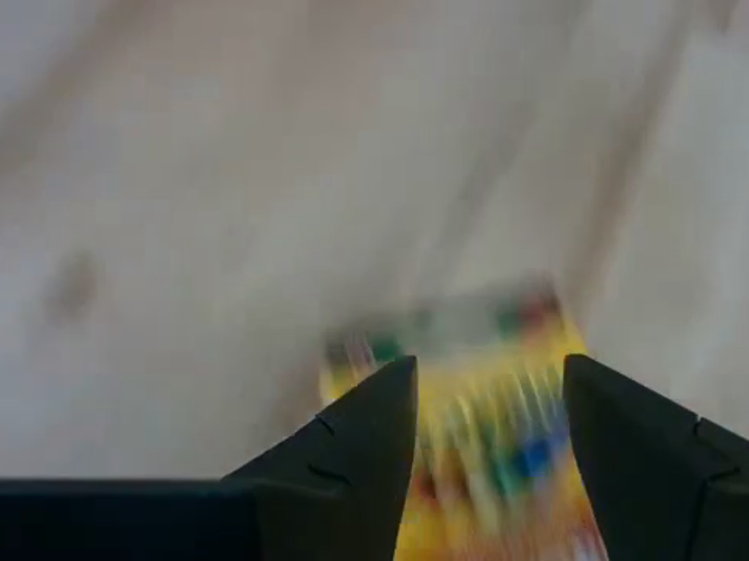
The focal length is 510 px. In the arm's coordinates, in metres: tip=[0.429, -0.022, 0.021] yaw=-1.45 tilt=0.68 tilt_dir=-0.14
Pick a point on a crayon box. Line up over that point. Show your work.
Crayon box: pixel (468, 413)
Spot straight below the gripper: (471, 384)
Offset right in the picture ~ -0.001 m
Offset up in the picture ~ -0.007 m
Picture right, in the arm's axes = (cos(yaw), sin(yaw)) = (cos(-1.45), sin(-1.45)) = (0.121, -0.993)
Picture up, in the arm's axes = (-sin(yaw), cos(yaw)) = (0.993, 0.121)
Move = offset right * picture right + offset up * picture up = -0.001 * (0.121, -0.993) + (-0.007) * (0.993, 0.121) = (-0.007, 0.000) m
New position = tip + move = (0.429, -0.022) + (-0.007, 0.000) = (0.422, -0.022) m
Length of the move = sqrt((-0.007)**2 + 0.000**2) = 0.007 m
Lined up already (within 0.02 m)? 0.007 < 0.02, so yes
